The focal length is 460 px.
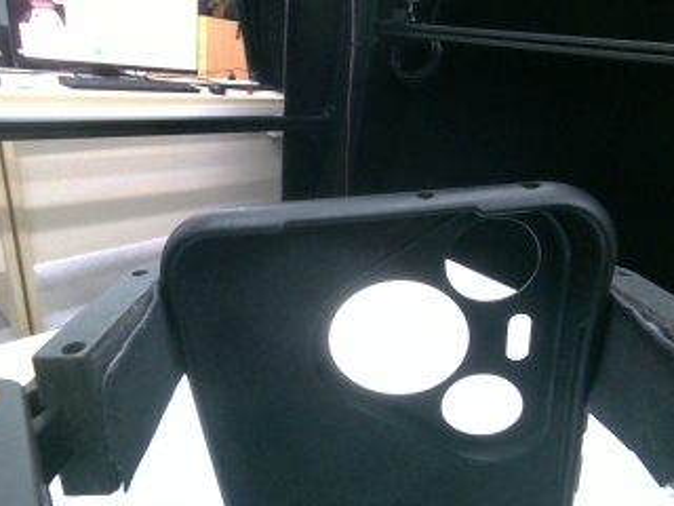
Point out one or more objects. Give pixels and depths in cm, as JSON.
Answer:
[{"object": "case", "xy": [272, 370], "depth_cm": 8.7}]

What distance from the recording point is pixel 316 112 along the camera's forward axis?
1.491 meters

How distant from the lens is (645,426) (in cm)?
7.2

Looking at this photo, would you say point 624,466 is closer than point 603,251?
No

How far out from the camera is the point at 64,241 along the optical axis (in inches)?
55.59

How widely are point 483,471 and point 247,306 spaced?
58mm

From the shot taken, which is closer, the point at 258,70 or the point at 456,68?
the point at 456,68

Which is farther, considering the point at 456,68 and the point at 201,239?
the point at 456,68

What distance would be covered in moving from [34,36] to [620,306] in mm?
1783

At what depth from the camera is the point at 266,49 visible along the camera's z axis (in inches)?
83.18

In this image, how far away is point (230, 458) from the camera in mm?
93

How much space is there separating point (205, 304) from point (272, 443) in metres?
0.033

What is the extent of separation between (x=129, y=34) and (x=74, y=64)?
0.221 meters

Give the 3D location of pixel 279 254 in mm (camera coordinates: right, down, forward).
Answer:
(-10, 0, 81)

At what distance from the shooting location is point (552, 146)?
128.0 centimetres

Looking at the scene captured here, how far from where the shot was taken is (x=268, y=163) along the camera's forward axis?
76.44 inches

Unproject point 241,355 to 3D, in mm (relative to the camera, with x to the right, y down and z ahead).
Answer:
(-18, 19, 86)

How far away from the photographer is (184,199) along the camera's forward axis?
1688 millimetres
